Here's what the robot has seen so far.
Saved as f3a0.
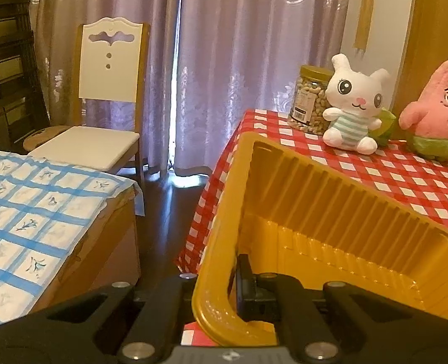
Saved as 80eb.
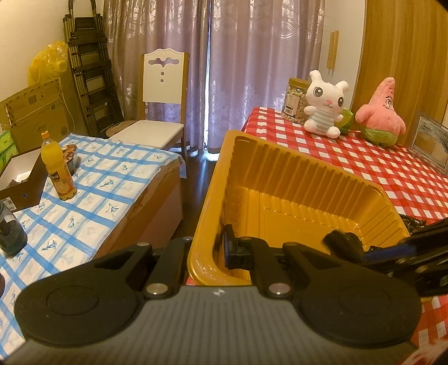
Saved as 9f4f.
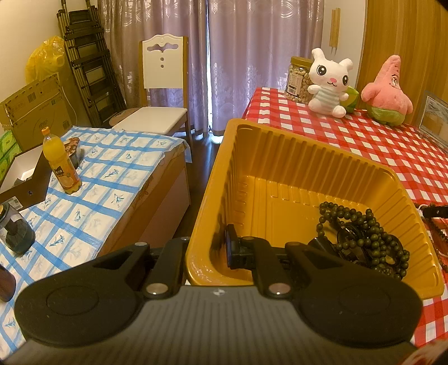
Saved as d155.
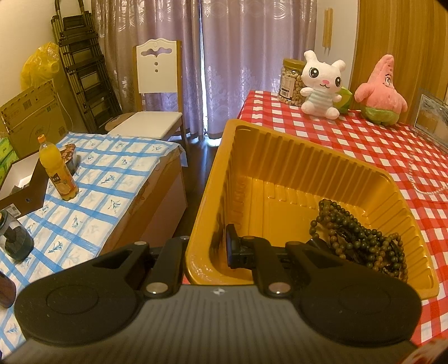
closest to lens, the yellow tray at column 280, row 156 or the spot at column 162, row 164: the yellow tray at column 280, row 156
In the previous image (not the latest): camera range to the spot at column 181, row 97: 149 cm
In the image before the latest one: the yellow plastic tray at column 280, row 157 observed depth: 26 cm
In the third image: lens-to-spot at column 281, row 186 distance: 27 cm
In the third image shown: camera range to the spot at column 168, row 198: 95 cm
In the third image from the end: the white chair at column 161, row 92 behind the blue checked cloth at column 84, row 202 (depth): 70 cm
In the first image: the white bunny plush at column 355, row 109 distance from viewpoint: 55 cm
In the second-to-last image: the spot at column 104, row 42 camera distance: 149 cm
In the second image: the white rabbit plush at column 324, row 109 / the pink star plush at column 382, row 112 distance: 24 cm
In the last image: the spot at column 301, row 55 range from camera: 124 cm
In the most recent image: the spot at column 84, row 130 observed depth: 152 cm
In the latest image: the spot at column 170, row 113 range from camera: 139 cm
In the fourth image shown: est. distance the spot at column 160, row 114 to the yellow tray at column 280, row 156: 129 cm
